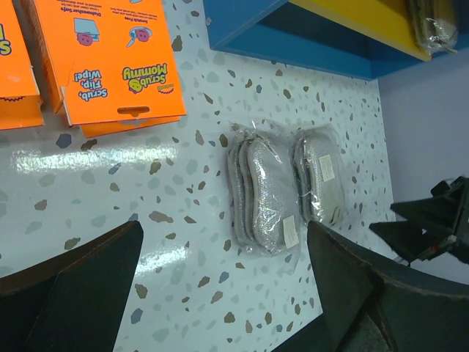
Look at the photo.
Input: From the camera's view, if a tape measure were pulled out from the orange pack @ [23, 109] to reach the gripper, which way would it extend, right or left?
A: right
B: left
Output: A: right
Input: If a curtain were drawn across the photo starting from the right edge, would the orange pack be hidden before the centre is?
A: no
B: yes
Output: A: no
